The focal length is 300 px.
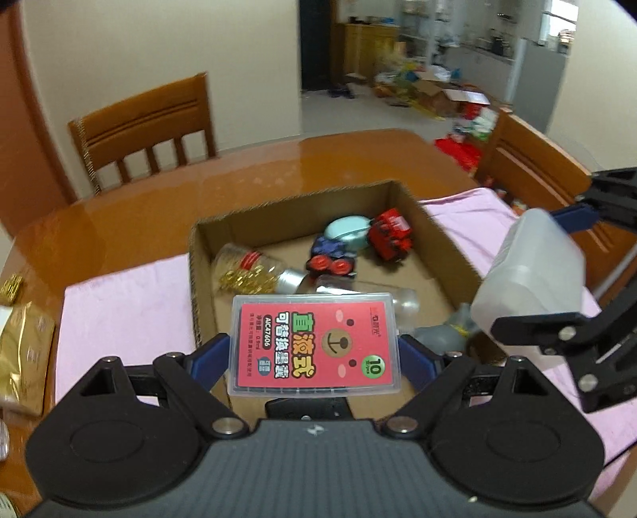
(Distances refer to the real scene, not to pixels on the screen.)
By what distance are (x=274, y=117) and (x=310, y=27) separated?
6.833 ft

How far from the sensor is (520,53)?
1249 mm

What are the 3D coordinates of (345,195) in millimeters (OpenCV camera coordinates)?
(36, -86, 345)

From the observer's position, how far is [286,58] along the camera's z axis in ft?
5.27

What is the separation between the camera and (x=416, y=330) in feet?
0.80

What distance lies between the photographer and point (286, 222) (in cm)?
34.4

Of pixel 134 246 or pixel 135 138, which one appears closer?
pixel 134 246

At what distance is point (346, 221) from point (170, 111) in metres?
0.59

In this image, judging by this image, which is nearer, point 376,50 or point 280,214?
point 280,214

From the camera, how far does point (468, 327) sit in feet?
0.77

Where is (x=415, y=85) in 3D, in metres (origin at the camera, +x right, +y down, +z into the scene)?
(1.086, -1.989, 2.647)

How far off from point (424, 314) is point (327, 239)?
0.13 m

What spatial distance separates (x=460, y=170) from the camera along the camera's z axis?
509 millimetres

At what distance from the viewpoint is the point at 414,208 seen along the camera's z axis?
0.33 metres

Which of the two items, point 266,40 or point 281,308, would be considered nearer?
point 281,308

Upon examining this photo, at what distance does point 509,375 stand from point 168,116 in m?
0.81

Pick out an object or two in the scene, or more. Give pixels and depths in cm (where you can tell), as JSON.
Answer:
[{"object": "clear case", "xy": [315, 345]}, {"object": "frosted white translucent container", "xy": [530, 271], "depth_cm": 12.2}, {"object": "cardboard box", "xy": [442, 243], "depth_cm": 29.1}, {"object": "cloth", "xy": [124, 303], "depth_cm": 31.2}]

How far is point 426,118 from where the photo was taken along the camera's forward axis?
8.630 feet
